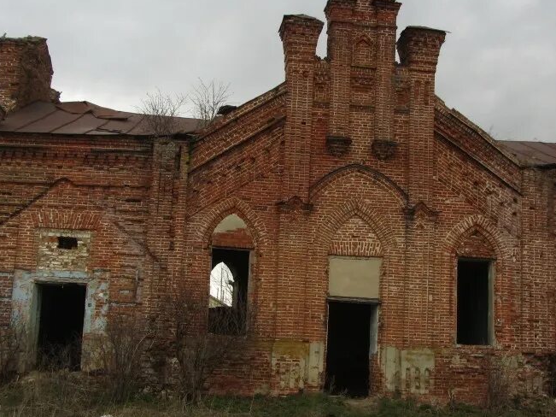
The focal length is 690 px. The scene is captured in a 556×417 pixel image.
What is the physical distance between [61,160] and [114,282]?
2.79m

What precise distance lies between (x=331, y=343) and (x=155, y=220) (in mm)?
6679

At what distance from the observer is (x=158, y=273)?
13924 mm

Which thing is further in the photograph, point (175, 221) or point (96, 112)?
point (96, 112)

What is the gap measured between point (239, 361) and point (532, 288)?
6472mm

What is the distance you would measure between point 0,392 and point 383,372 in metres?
7.37

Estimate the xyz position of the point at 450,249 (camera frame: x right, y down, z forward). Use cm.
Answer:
(367, 88, 1458)

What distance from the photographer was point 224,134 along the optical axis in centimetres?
1445

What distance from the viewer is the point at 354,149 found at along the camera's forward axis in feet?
48.1

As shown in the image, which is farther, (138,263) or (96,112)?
(96,112)

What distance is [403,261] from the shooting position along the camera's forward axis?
14.3 metres

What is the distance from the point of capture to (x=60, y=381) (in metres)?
13.0

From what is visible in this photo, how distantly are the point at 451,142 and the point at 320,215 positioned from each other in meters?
3.38

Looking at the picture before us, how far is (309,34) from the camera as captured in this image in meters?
14.9

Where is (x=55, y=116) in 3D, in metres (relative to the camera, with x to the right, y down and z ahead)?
(-5.28, -2.18, 16.65)

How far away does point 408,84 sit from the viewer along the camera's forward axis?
49.5 feet

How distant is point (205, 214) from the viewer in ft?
46.7

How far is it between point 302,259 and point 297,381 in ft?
7.98

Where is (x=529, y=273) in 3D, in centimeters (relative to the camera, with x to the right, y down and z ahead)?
(545, 139, 1478)

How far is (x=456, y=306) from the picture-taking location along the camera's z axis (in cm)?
1466
